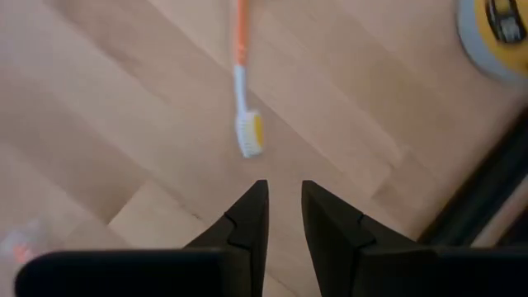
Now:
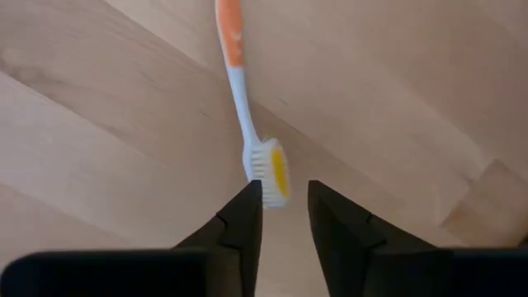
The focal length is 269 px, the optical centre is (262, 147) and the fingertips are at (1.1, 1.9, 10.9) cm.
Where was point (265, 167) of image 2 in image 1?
[248, 126]
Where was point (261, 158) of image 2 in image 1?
[246, 121]
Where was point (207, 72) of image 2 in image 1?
[221, 66]
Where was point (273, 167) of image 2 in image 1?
[254, 127]
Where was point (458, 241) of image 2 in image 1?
[385, 212]
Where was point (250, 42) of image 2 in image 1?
[252, 56]
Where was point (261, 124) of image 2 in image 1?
[251, 103]
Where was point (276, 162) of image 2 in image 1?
[256, 123]
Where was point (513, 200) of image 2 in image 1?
[423, 184]
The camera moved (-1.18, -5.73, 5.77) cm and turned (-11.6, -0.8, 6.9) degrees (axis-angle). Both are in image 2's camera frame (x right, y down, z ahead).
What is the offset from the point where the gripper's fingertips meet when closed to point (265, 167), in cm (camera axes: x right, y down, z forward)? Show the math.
In image 1: (248, 126)
Lens distortion: small
Without the rotation = (248, 126) rotated by (11.6, 0.8, -6.9) degrees = (245, 71)
Shift in y = 71 - 167 = -96 px
Pixels from centre = 71 - 147 = -76 px
Depth = (focal length * move down - pixels from centre * move ahead) / shift = (269 * (-5.73) - (-76) * 5.77) / (-96) = (-1541.37 - (-438.52)) / (-96) = -1102.85 / (-96) = 11.5 cm
Right of the camera = (x - centre x) * depth / focal length = (265 - 262) * 11.5 / 269 = 0.1 cm
Down from the camera = (y - centre y) * depth / focal length = (167 - 147) * 11.5 / 269 = 0.9 cm
From the fingertips = (right, down, depth) - fingertips = (0.1, 0.9, 11.5) - (1.1, 1.9, 10.9) = (-1.0, -1.0, 0.6) cm
Between the fingers? maybe
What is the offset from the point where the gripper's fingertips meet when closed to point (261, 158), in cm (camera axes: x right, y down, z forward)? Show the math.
In image 1: (246, 121)
Lens distortion: small
Without the rotation = (246, 121) rotated by (11.6, 0.8, -6.9) degrees = (243, 66)
Shift in y = 66 - 158 = -92 px
Pixels from centre = 66 - 147 = -81 px
Depth = (focal length * move down - pixels from centre * move ahead) / shift = (269 * (-5.73) - (-81) * 5.77) / (-92) = (-1541.37 - (-467.37)) / (-92) = -1074 / (-92) = 11.7 cm
Right of the camera = (x - centre x) * depth / focal length = (261 - 262) * 11.7 / 269 = 0.0 cm
Down from the camera = (y - centre y) * depth / focal length = (158 - 147) * 11.7 / 269 = 0.5 cm
From the fingertips = (right, down, depth) - fingertips = (0.0, 0.5, 11.7) - (1.1, 1.9, 10.9) = (-1.1, -1.4, 0.8) cm
Between the fingers? maybe
